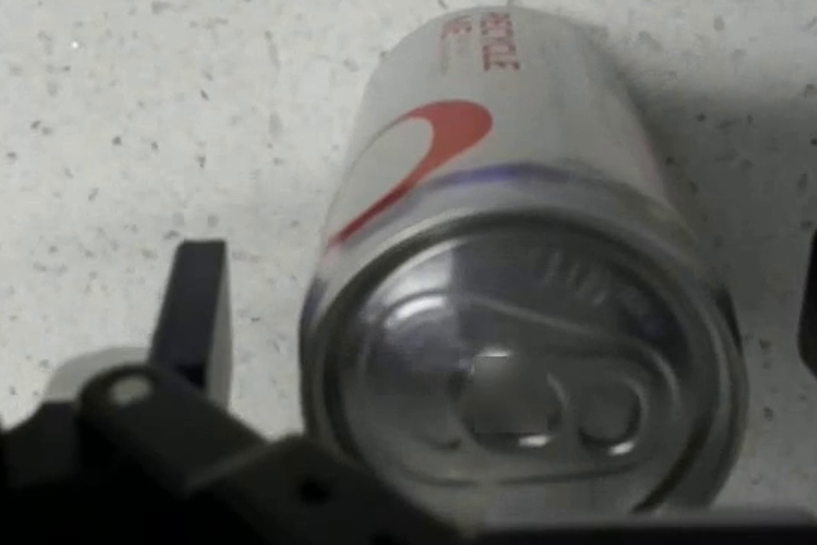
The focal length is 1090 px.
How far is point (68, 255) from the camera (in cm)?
25.3
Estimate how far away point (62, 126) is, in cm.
24.1
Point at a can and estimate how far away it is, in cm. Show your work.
Position in the image: (525, 382)
Edge pixels: (317, 266), (708, 266)
Size in the image = 708 - 317 = 391 px
True size ≈ 4.9 cm
Distance from the camera = focal length * true size / size in the image = 1090 * 4.9 / 391 = 13.7 cm
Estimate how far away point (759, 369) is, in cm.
24.4
